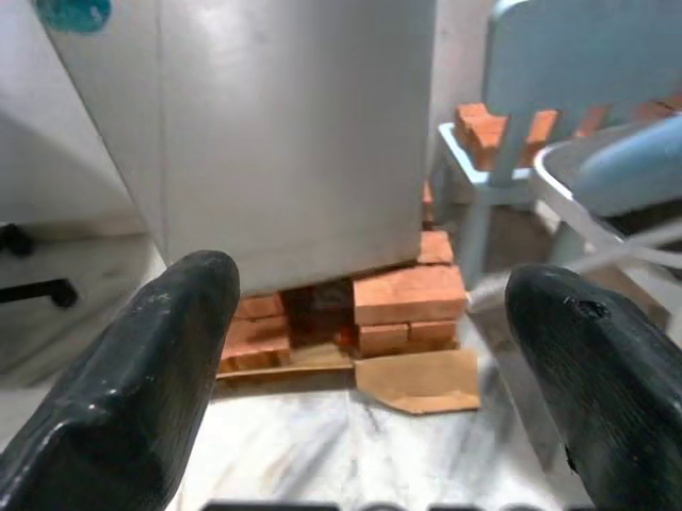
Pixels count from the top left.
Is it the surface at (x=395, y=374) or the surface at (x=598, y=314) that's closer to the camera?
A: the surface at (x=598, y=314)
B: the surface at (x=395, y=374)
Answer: A
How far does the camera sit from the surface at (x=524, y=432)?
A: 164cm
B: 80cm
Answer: B
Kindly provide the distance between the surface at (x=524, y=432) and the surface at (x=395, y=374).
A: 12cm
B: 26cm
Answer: B
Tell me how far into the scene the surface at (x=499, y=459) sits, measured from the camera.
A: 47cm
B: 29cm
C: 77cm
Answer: C
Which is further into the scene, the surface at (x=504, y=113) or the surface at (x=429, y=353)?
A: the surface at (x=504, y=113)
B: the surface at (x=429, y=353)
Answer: B
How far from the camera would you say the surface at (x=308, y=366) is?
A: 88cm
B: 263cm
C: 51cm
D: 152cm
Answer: A
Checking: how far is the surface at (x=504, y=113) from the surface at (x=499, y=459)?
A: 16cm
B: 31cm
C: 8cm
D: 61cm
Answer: D
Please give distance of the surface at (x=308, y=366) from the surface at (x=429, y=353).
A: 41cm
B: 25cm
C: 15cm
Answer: B
